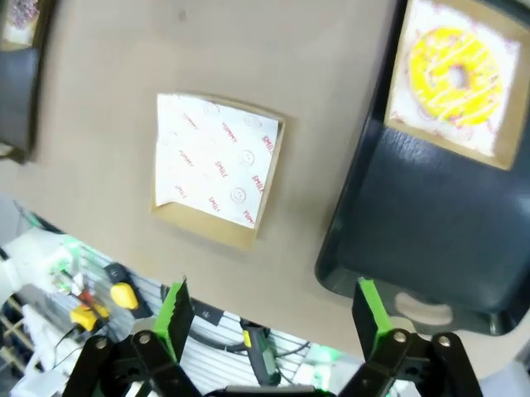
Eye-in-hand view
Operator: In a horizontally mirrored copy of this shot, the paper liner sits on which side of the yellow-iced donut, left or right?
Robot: Right
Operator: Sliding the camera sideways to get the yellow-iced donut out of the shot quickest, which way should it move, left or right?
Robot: Left
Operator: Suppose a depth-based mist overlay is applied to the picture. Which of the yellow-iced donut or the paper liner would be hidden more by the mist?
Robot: The paper liner
